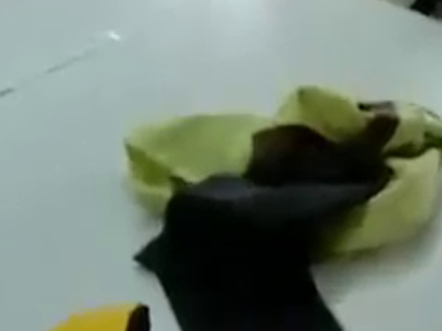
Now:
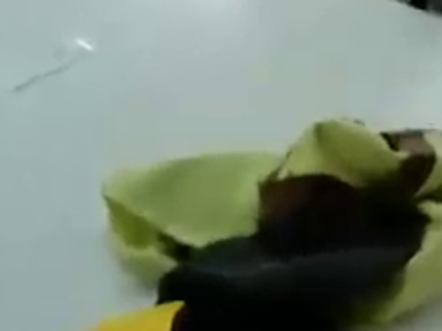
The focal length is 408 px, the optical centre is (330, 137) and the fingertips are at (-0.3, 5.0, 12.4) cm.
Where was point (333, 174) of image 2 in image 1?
[311, 127]
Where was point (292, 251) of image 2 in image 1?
[273, 183]
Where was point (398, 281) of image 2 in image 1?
[358, 215]
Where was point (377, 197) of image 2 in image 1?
[351, 153]
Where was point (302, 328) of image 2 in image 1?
[278, 250]
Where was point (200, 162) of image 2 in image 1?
[208, 119]
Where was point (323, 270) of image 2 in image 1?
[296, 197]
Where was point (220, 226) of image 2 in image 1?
[218, 166]
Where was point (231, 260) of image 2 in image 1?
[221, 187]
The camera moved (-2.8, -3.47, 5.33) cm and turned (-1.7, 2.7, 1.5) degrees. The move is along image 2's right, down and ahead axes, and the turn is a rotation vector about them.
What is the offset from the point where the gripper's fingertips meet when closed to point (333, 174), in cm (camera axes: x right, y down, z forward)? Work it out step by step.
In image 1: (311, 127)
Lens distortion: small
Without the rotation = (311, 127) rotated by (1.7, -2.7, -1.5) degrees = (291, 116)
Shift in y = 116 - 174 = -58 px
Pixels from centre = 116 - 137 = -21 px
Depth = (focal length * move down - pixels from centre * move ahead) / shift = (408 * (-3.47) - (-21) * 5.33) / (-58) = (-1415.76 - (-111.93)) / (-58) = -1303.83 / (-58) = 22.5 cm
Right of the camera = (x - centre x) * depth / focal length = (333 - 330) * 22.5 / 408 = 0.2 cm
Down from the camera = (y - centre y) * depth / focal length = (174 - 137) * 22.5 / 408 = 2.0 cm
Offset = (right, down, depth) - fingertips = (0.2, 2.0, 22.5) - (-0.3, 5.0, 12.4) = (0.5, -3.0, 10.1) cm
Between the fingers? no
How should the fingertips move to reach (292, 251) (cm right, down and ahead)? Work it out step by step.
In image 1: (273, 183)
Lens distortion: small
Without the rotation = (273, 183) rotated by (1.7, -2.7, -1.5) degrees = (255, 173)
Shift in y = 173 - 251 = -78 px
Pixels from centre = 173 - 137 = 36 px
Depth = (focal length * move down - pixels from centre * move ahead) / shift = (408 * (-3.47) - 36 * 5.33) / (-78) = (-1415.76 - 191.88) / (-78) = -1607.64 / (-78) = 20.6 cm
Right of the camera ~ -2.0 cm
Down from the camera ~ 5.9 cm
Offset = (right, down, depth) - fingertips = (-2.0, 5.9, 20.6) - (-0.3, 5.0, 12.4) = (-1.7, 0.9, 8.2) cm
Between the fingers? no
